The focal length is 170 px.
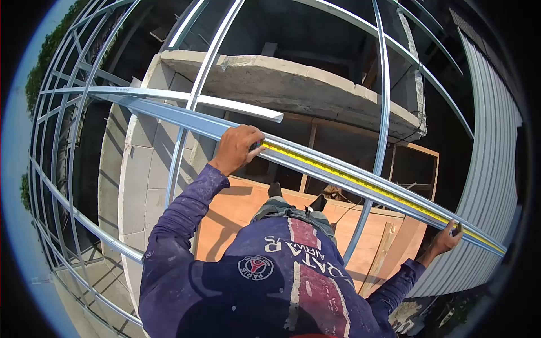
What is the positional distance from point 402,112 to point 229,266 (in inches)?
49.25

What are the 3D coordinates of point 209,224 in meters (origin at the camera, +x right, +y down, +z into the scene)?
(-0.536, 0.582, 1.576)

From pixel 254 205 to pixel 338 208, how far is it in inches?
28.11

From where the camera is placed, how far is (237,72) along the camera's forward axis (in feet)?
2.943

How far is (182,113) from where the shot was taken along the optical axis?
637 mm

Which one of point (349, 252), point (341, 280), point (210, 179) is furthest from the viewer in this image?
point (349, 252)

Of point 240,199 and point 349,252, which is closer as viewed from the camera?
point 349,252

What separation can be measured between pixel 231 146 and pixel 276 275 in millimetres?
293

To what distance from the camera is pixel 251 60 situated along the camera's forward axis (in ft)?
2.648

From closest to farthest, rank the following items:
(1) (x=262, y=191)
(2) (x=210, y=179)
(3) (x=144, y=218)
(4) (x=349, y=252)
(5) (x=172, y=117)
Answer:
(2) (x=210, y=179)
(5) (x=172, y=117)
(4) (x=349, y=252)
(3) (x=144, y=218)
(1) (x=262, y=191)

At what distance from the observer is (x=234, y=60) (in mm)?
844

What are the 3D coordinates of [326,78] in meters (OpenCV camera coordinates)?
(0.336, -0.475, 0.811)

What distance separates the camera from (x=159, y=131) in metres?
1.016

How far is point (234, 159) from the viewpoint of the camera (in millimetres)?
399

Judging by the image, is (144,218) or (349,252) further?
(144,218)

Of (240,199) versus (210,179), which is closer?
(210,179)

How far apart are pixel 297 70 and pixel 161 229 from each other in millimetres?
907

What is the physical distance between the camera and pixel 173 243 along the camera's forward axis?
27.4 cm

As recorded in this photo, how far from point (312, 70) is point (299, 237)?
2.712 feet

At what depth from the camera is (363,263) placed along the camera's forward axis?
117.0cm

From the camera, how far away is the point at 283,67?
80.5cm

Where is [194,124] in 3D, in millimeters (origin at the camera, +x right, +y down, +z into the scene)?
(-273, -162, 626)

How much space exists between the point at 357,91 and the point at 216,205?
147.5 cm
